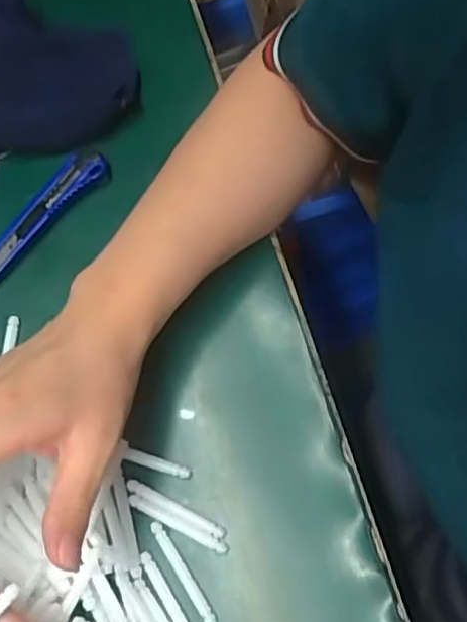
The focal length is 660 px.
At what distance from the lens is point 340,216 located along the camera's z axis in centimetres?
68.3

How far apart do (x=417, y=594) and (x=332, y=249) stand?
0.401m

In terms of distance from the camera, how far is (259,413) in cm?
36.2

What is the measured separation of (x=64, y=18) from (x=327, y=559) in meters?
0.395

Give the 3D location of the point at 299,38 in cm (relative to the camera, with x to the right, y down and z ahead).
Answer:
(3.5, -14.5, 35.2)

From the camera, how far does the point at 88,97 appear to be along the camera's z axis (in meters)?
0.428

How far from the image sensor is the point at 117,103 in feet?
1.376

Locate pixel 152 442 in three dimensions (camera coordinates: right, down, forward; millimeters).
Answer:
(-44, 72, 361)

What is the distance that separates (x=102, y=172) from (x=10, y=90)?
7.9cm

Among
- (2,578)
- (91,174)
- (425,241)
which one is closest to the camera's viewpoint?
(425,241)

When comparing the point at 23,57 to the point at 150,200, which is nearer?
the point at 150,200

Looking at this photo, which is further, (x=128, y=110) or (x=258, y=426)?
(x=128, y=110)

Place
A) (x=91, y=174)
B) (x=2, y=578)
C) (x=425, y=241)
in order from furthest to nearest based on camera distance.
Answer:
(x=91, y=174), (x=2, y=578), (x=425, y=241)

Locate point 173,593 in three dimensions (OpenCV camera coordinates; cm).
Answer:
(-3.0, 14.3, 33.1)

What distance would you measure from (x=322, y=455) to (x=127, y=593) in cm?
12.1

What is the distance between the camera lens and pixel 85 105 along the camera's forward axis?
0.426 metres

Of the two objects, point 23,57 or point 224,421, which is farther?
point 23,57

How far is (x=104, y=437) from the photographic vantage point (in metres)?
0.298

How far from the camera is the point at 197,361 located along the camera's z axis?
0.374m

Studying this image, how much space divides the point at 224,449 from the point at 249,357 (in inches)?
2.08

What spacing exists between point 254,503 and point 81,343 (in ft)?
0.408

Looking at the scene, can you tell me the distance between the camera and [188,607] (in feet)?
1.077

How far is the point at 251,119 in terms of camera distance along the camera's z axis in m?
0.359
